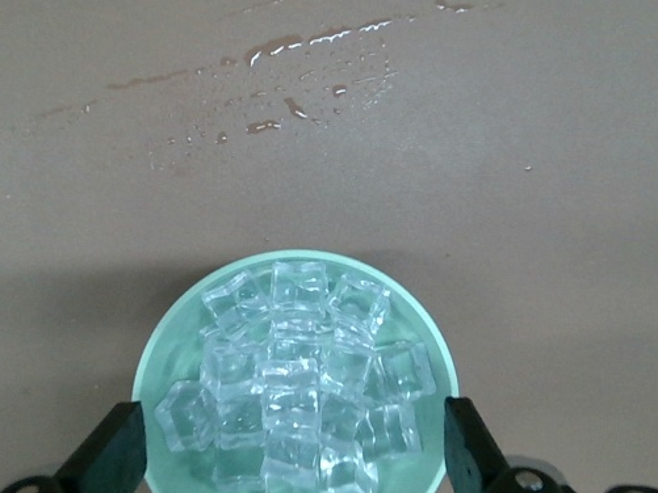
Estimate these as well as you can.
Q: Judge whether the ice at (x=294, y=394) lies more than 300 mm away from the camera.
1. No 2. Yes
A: 1
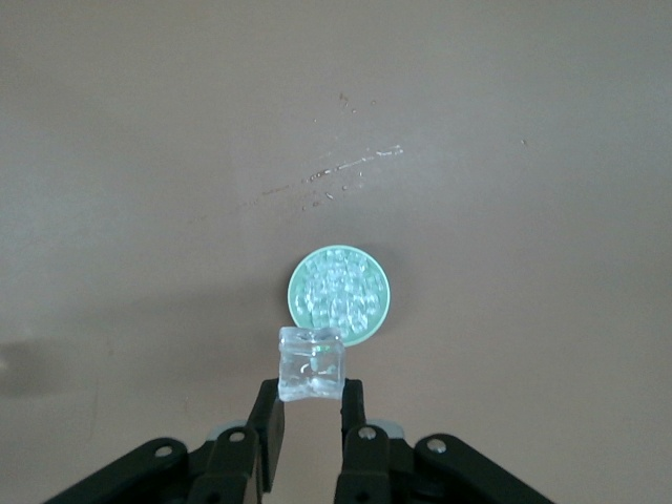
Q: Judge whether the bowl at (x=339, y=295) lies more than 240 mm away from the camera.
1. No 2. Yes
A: 2
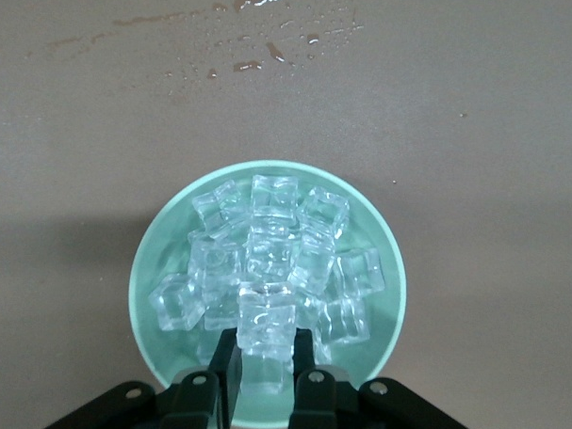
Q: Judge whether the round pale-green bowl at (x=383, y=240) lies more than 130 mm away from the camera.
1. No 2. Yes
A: 2
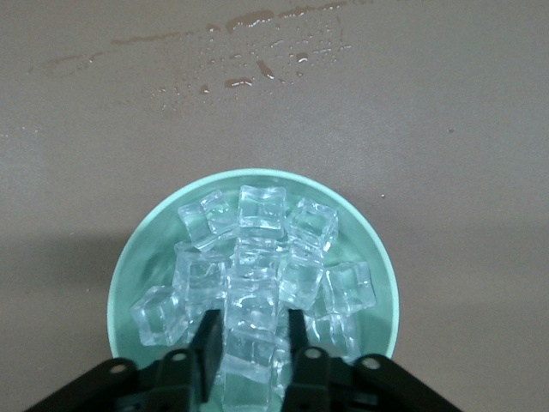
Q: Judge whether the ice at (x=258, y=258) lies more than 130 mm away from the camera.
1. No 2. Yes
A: 2
